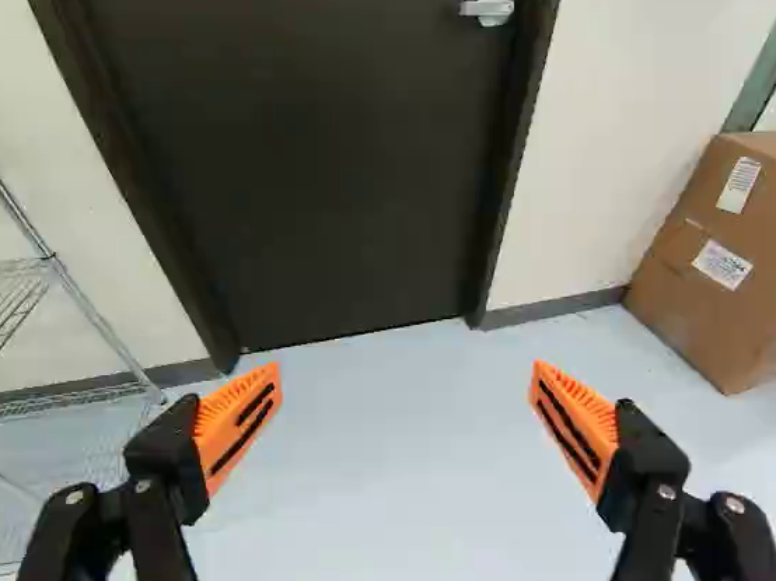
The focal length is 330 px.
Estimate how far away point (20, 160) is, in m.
0.714
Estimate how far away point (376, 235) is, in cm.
105.6
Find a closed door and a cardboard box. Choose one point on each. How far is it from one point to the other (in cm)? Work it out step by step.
Closed door: at (301, 154), depth ≈ 86.1 cm
Cardboard box: at (702, 317), depth ≈ 114.4 cm
Difference across the image ≈ 137.9 cm
Depth difference = 114.4 - 86.1 = 28.3 cm
Total distance = sqrt(difference across the image^2 + depth difference^2) = sqrt(137.9^2 + 28.3^2) = 140.8 cm
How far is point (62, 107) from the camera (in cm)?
69.0
